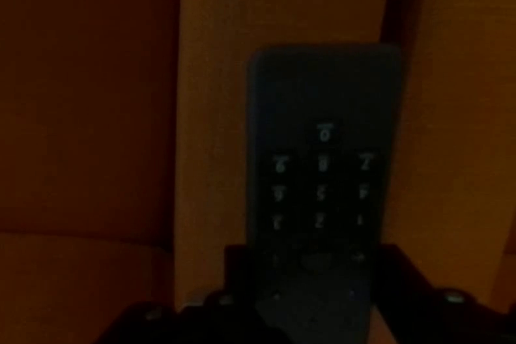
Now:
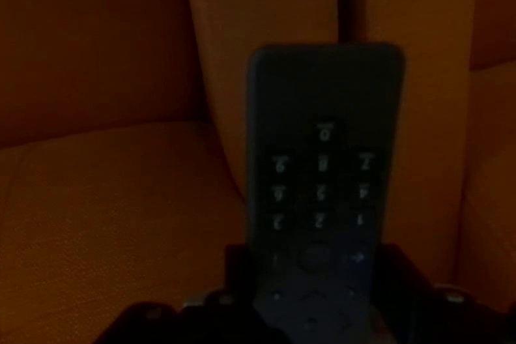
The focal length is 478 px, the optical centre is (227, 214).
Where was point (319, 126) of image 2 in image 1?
moved
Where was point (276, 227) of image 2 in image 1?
moved
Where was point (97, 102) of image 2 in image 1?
[40, 204]
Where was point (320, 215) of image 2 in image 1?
moved
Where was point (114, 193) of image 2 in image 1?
out of view
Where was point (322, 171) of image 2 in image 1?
moved
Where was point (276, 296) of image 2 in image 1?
moved
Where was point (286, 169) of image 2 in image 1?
moved
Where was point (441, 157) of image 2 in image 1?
out of view
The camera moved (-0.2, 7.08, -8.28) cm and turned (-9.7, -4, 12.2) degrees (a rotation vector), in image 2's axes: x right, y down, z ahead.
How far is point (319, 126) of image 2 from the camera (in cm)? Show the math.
In image 1: it moved, so can't triangulate
Depth by eye ≈ 14.8 cm
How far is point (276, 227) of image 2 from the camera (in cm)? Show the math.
In image 1: it moved, so can't triangulate
Depth by eye ≈ 16.0 cm
